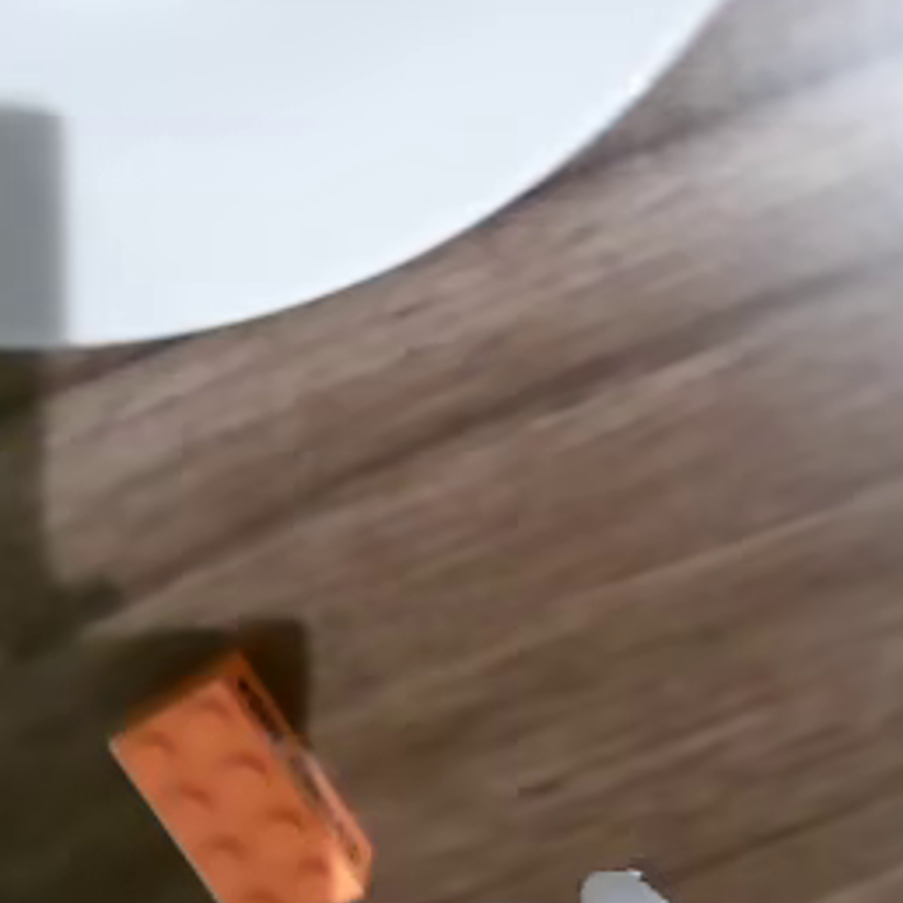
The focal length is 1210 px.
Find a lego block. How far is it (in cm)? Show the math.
Location: (218, 761)
Edges: (182, 853), (314, 760)
Size in pixels = √((314 − 182)² + (853 − 760)²) = 161 px
True size ≈ 2.1 cm
Distance from the camera = focal length × true size ÷ size in pixels = 1210 × 2.1 ÷ 161 = 15.8 cm
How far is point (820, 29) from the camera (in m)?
0.157
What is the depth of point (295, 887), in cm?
16.0
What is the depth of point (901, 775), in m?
0.170
